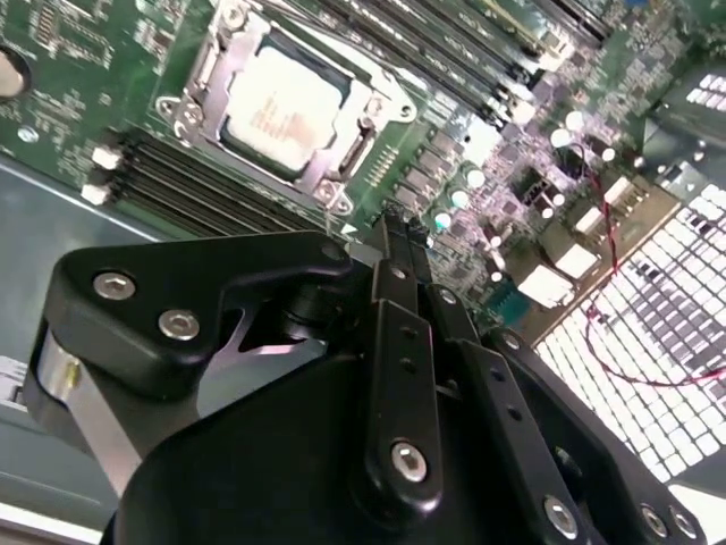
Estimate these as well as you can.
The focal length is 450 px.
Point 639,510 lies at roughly 7.6 cm from the camera.
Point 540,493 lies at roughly 6.6 cm from the camera.
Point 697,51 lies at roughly 19.1 cm from the camera.
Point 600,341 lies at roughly 19.7 cm from the camera.
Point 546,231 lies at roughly 23.4 cm from the camera.
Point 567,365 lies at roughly 20.6 cm from the camera.
